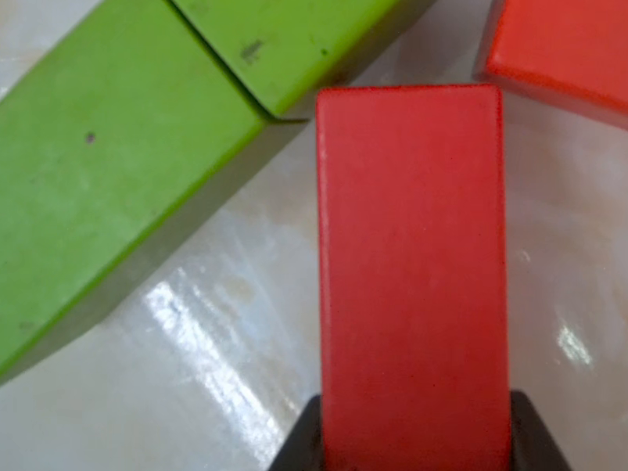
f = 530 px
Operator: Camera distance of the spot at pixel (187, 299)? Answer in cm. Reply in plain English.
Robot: The spot at pixel (187, 299) lies at roughly 12.3 centimeters from the camera.
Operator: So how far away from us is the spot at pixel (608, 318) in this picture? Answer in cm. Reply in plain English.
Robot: The estimated depth of the spot at pixel (608, 318) from the camera is 10.7 centimeters.
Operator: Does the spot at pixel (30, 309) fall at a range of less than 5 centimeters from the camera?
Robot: no
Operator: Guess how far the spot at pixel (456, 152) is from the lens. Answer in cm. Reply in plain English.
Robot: Seen from the camera, the spot at pixel (456, 152) lies at a depth of 7.4 centimeters.
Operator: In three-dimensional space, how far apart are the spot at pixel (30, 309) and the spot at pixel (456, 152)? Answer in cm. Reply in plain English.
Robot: From the spot at pixel (30, 309) to the spot at pixel (456, 152) it is 6.8 centimeters.
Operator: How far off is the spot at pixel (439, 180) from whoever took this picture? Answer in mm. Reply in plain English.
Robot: The spot at pixel (439, 180) is at a depth of 75 millimeters.
